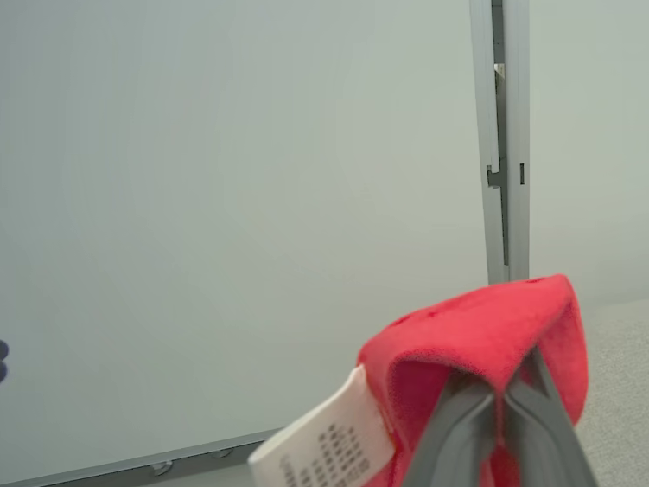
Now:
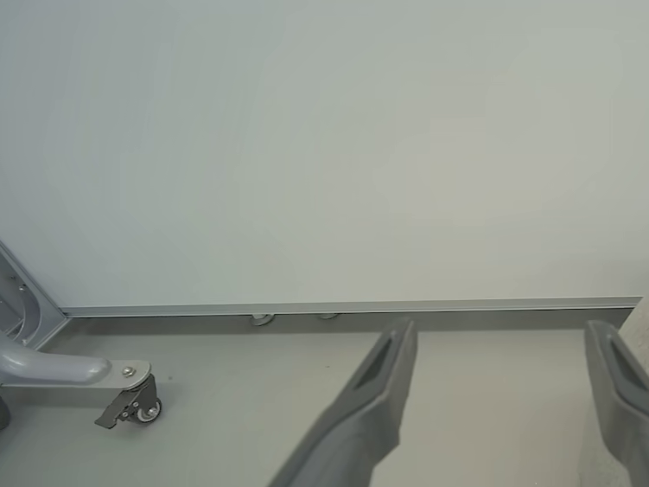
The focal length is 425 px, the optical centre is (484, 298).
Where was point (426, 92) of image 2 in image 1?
[289, 284]
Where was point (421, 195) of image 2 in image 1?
[292, 346]
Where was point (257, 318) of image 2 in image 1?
[157, 469]
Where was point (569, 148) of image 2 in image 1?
[385, 303]
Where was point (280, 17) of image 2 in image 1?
[189, 254]
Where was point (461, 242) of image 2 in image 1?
[325, 372]
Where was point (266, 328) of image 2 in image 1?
[165, 476]
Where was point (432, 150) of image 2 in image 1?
[297, 316]
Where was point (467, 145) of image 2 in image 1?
[320, 310]
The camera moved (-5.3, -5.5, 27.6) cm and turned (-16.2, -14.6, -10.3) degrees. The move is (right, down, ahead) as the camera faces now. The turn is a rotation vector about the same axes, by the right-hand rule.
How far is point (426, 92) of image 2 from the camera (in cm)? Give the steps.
Match in image 1: (289, 284)
Lens distortion: small
Corrected for the turn = (289, 284) rotated by (16.2, 14.6, 10.3) degrees = (417, 140)
Parallax in y = 140 - 92 = 48 px
Pixels from centre = 140 - 298 = -158 px
Depth = (focal length · move down - pixels from centre · move ahead) / parallax = (425 · (-5.5) - (-158) · 27.6) / 48 = (-2337.5 - (-4360.8)) / 48 = 2023.3 / 48 = 42.2 cm
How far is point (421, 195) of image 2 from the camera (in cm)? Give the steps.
Match in image 1: (292, 346)
Lens distortion: small
Corrected for the turn = (292, 346) rotated by (16.2, 14.6, 10.3) degrees = (415, 202)
Parallax in y = 202 - 195 = 7 px, too small to triangulate
Estimated depth ≈ 48.6 cm
